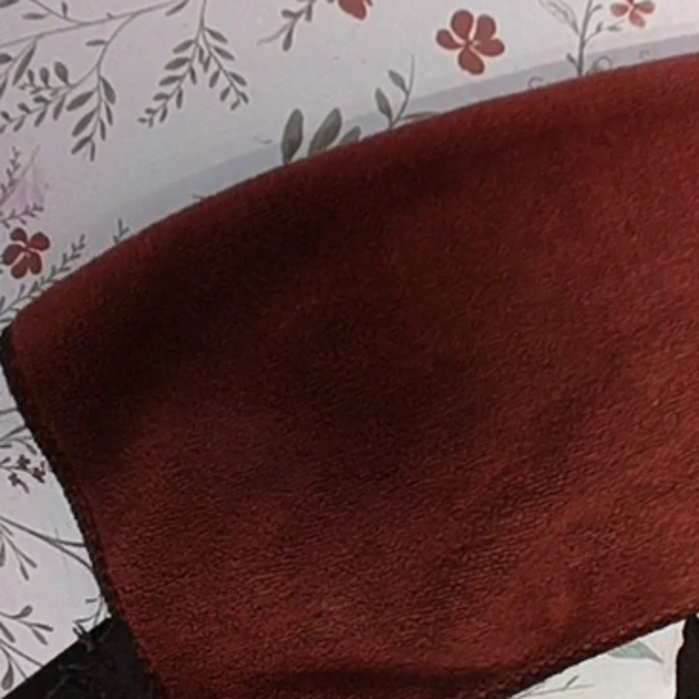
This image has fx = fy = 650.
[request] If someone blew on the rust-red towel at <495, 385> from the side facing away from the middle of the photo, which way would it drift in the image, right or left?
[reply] left
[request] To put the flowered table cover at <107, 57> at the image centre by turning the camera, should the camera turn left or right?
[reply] left
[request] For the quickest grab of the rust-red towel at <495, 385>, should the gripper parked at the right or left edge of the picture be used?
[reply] right
